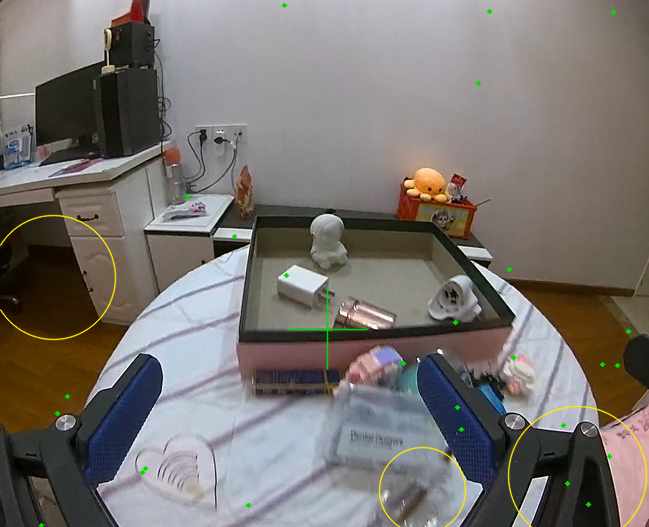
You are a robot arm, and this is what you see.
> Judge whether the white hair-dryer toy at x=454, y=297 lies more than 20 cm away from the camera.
Yes
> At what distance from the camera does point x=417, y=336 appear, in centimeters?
26.4
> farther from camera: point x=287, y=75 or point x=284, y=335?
point x=287, y=75
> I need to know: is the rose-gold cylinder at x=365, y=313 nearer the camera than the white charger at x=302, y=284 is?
Yes
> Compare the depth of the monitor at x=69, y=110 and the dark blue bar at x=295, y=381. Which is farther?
monitor
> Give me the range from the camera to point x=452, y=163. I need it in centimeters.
138.2
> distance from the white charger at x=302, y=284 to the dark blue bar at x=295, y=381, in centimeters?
12.5
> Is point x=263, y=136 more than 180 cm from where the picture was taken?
No
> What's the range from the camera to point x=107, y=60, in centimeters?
79.9
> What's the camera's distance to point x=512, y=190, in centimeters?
144.6
